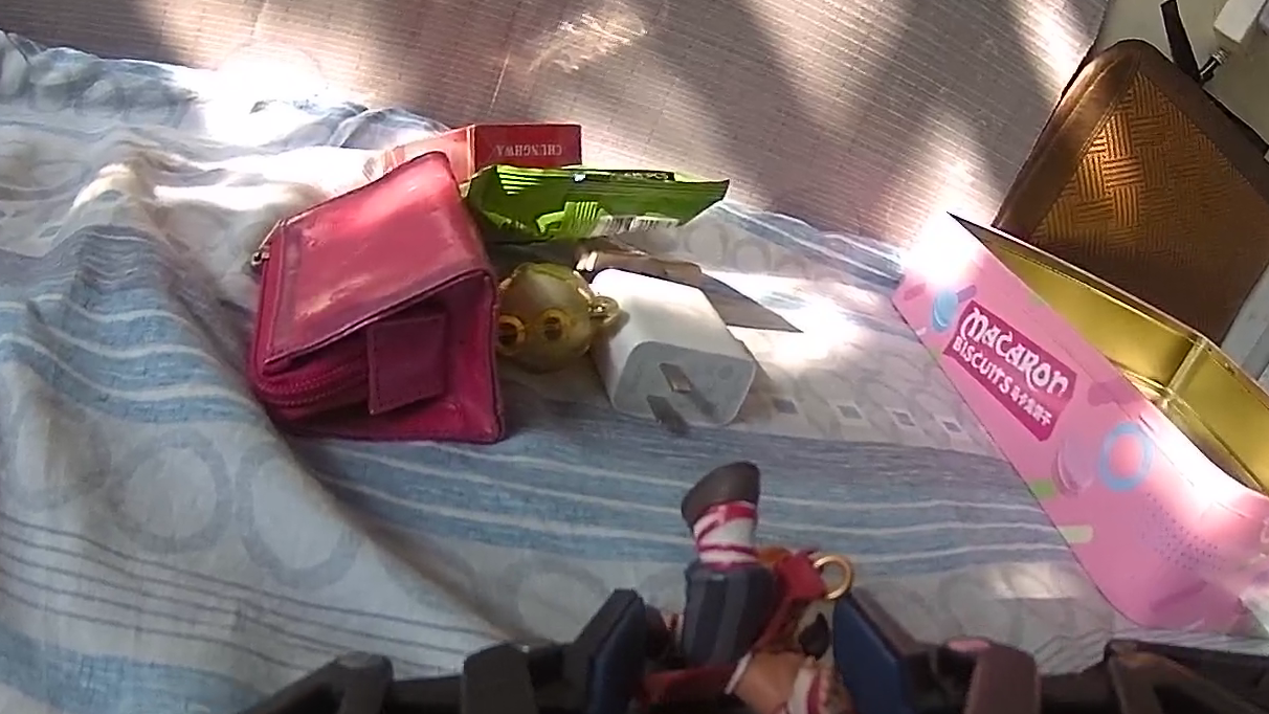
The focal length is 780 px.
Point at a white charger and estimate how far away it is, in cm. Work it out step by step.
Position in the image: (670, 358)
Edge pixels: (600, 336), (754, 373)
Size in the image = √((754 − 600)² + (373 − 336)²) = 158 px
Actual size ≈ 5.4 cm
Depth = focal length × actual size ÷ size in the image = 780 × 5.4 ÷ 158 = 26.7 cm
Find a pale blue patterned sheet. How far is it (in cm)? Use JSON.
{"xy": [117, 557], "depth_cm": 12.0}
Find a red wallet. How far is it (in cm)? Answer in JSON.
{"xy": [374, 320], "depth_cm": 17.8}
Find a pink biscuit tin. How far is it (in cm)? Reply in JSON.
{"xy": [1205, 514], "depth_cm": 26.2}
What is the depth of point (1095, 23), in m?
0.456
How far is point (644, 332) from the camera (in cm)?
25.1
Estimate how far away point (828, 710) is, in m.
0.133
